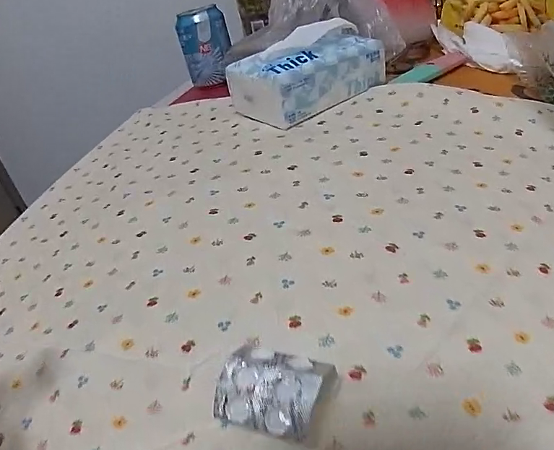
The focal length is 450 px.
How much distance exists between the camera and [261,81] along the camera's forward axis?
0.39 meters

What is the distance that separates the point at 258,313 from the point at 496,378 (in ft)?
0.40

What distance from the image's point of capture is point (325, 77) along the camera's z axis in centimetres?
40.3

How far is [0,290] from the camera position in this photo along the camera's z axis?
1.020ft

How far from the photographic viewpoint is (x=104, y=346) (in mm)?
231

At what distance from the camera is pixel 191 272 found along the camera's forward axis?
267 millimetres

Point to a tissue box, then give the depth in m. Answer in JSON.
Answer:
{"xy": [308, 72], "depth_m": 0.388}

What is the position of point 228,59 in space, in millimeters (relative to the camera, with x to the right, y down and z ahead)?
(-62, -220, 552)

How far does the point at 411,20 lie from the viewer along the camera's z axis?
54.0cm

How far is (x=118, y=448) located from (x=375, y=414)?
0.12 metres

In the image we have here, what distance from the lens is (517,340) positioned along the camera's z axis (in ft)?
0.59

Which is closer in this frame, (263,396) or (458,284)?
(263,396)

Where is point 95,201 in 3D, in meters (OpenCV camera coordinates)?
(-0.165, -0.029, 0.386)

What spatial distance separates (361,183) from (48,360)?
0.770 ft

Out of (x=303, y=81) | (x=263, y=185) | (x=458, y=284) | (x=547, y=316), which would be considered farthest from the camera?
(x=303, y=81)

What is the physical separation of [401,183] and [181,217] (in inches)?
6.16

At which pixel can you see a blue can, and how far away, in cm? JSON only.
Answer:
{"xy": [204, 43], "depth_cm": 54.5}

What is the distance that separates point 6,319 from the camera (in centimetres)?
27.7

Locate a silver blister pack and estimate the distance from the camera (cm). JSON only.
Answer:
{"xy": [272, 390], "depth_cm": 15.9}

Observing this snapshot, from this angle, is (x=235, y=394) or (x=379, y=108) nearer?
(x=235, y=394)
